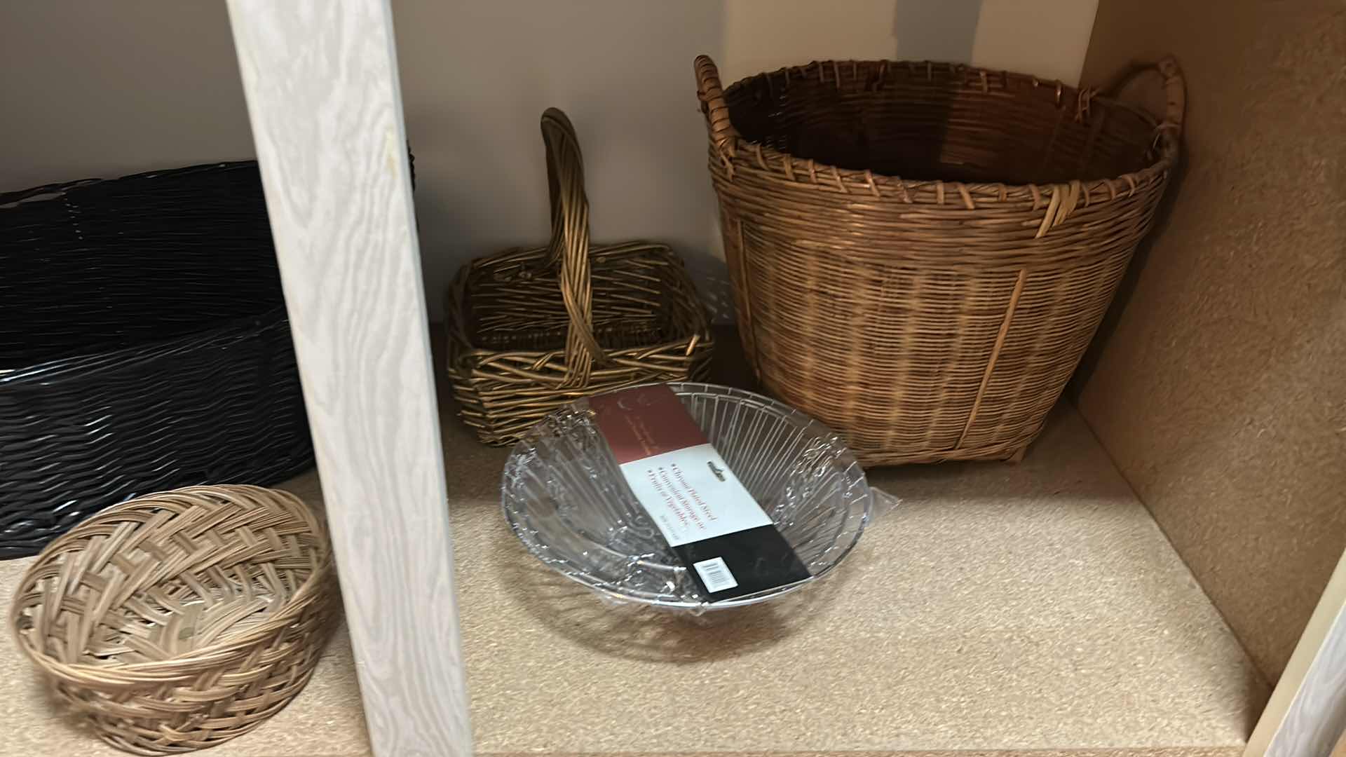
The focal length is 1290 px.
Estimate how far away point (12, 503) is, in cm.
96.8
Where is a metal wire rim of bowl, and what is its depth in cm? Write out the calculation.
Pixel: (676, 570)
Edge pixels: (520, 540), (864, 481)
Apparent span = sqrt((864 - 520)**2 + (540 - 481)**2) = 349 px
Real span ~ 26.4 cm
Distance from the camera = focal length * real span / apparent span = 1290 * 26.4 / 349 = 97.6 cm
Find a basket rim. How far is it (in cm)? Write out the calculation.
Pixel: (937, 188)
Edge pixels: (711, 147), (1175, 151)
Apparent span = sqrt((1175 - 711)**2 + (151 - 147)**2) = 464 px
Real span ~ 33.4 cm
Distance from the camera = focal length * real span / apparent span = 1290 * 33.4 / 464 = 92.9 cm
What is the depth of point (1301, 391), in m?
0.887
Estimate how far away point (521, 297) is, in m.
1.234
